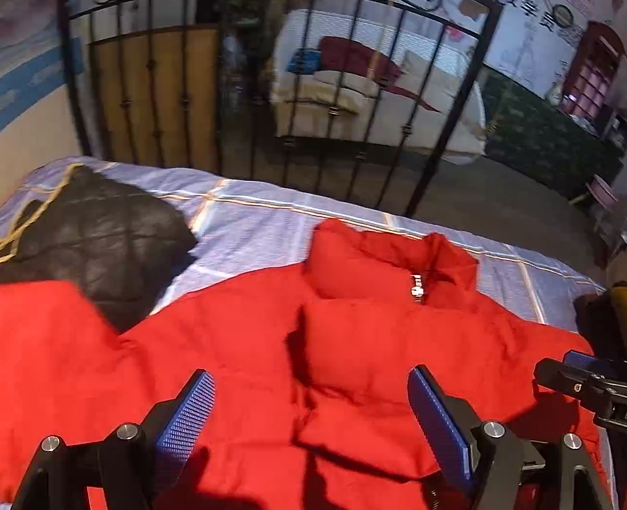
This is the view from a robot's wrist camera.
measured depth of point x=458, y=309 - 328 mm
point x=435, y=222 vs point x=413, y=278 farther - point x=435, y=222
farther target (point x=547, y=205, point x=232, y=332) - point x=547, y=205
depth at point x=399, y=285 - 344 mm
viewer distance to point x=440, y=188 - 1472 mm
